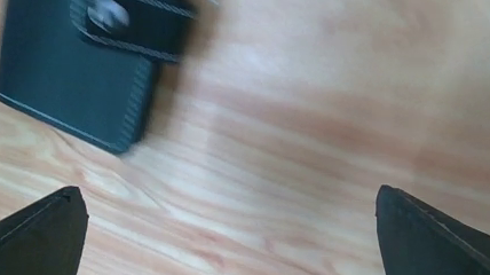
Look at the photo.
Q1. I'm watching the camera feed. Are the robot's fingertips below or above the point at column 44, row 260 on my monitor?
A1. above

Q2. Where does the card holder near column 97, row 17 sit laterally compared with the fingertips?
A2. left by 4 centimetres

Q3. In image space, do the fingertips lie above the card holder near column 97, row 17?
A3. no

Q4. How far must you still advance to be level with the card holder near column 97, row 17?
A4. 5 centimetres

